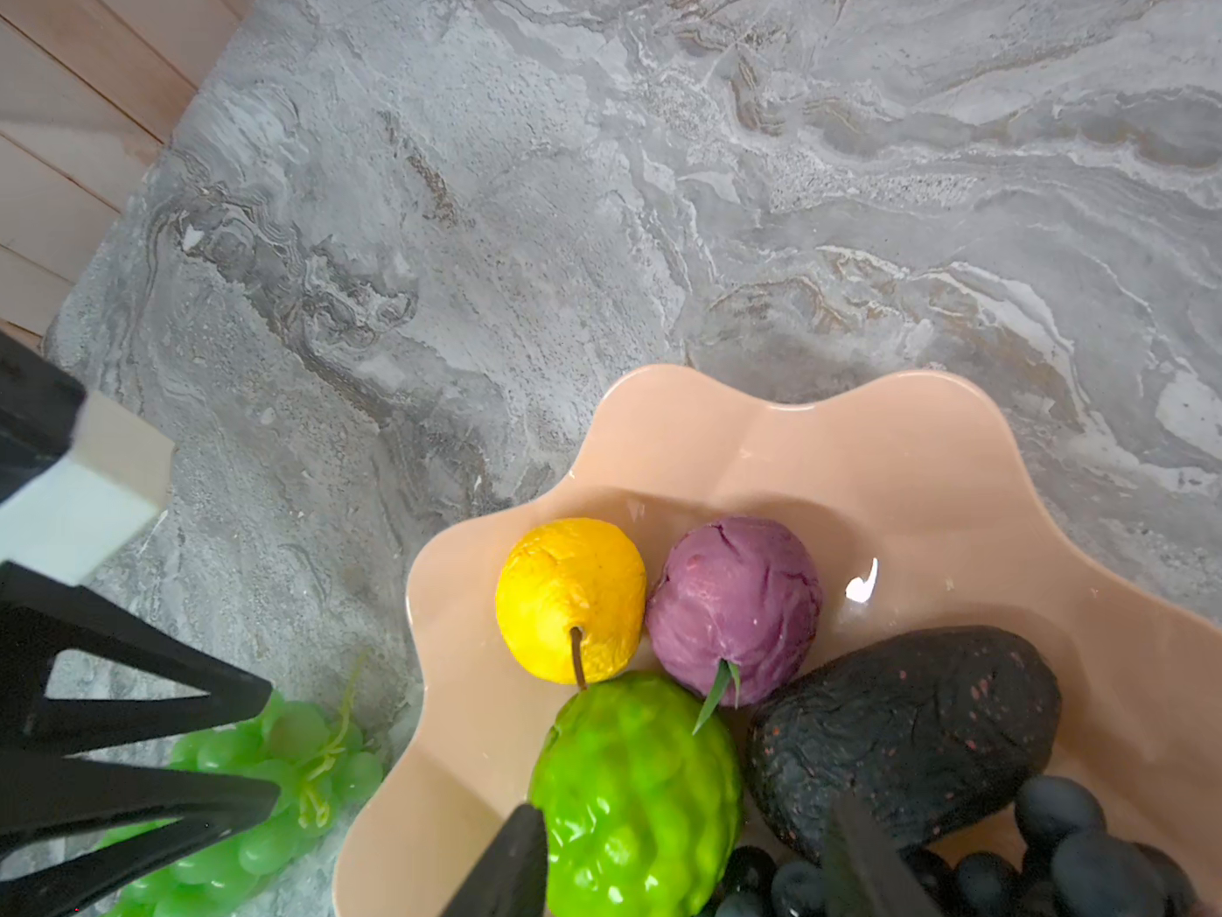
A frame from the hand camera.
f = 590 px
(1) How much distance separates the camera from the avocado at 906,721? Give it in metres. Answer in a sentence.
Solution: Relative to the camera, the avocado at 906,721 sits at a depth of 0.153 m.
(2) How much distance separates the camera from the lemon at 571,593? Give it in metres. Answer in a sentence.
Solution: Relative to the camera, the lemon at 571,593 sits at a depth of 0.165 m.
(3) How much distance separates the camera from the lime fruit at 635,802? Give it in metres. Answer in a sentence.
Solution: Relative to the camera, the lime fruit at 635,802 sits at a depth of 0.154 m.
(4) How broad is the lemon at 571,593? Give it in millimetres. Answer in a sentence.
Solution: A grasp on the lemon at 571,593 requires a jaw opening of about 46 mm.
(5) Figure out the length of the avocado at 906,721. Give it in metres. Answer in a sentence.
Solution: The actual length of the avocado at 906,721 is close to 0.087 m.
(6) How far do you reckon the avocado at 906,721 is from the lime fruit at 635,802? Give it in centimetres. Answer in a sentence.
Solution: As the crow flies, the avocado at 906,721 to the lime fruit at 635,802 is 7.4 cm.
